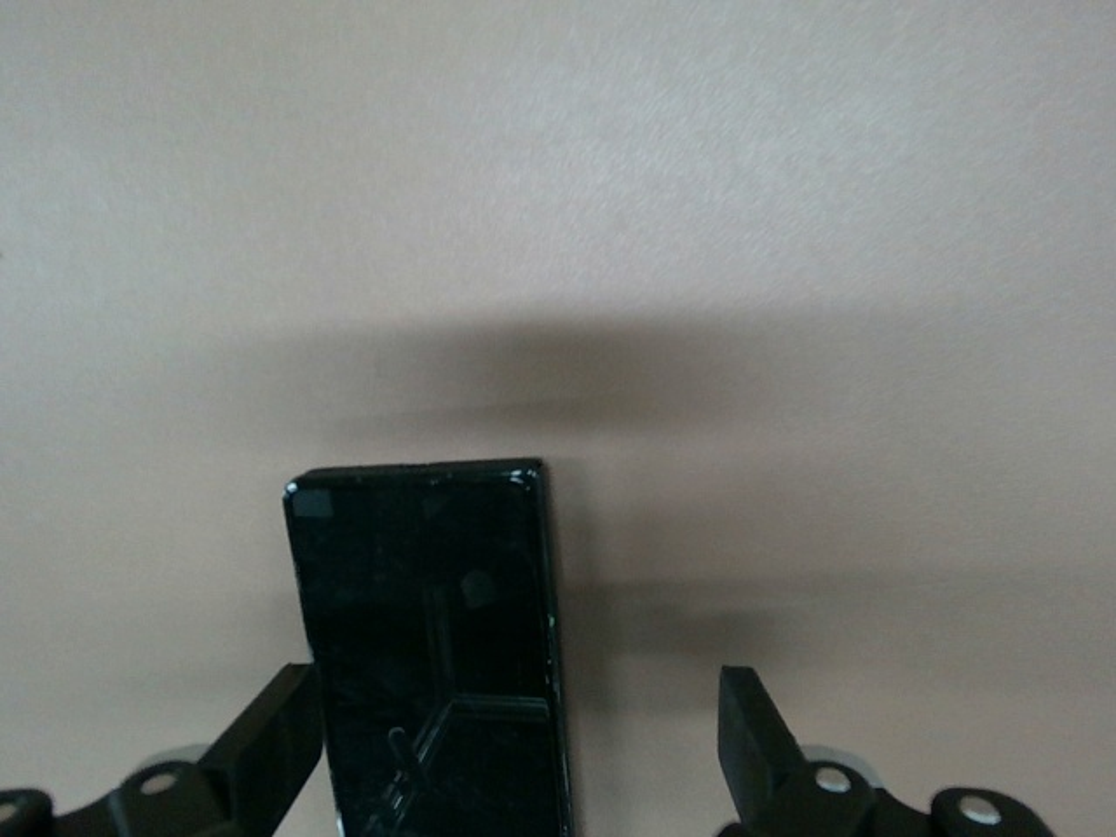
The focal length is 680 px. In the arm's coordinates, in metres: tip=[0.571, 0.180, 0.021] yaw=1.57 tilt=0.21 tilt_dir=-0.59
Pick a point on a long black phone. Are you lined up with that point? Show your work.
Long black phone: pixel (435, 654)
Where the gripper would land: (531, 642)
Gap right in the picture: about -0.027 m
Gap up in the picture: about -0.005 m
Picture right, in the arm's axes = (cos(yaw), sin(yaw)) = (cos(1.57), sin(1.57)) = (0.001, 1.000)
Picture up, in the arm's axes = (-sin(yaw), cos(yaw)) = (-1.000, 0.001)
Move = gap right * picture right + gap up * picture up = -0.027 * (0.001, 1.000) + (-0.005) * (-1.000, 0.001) = (0.005, -0.027) m
Target = tip + move = (0.571, 0.180) + (0.005, -0.027) = (0.576, 0.153) m
Distance to move = sqrt(0.005^2 + (-0.027)^2) = 0.027 m
Lined up (within 0.02 m)? 0.027 >= 0.02, so no
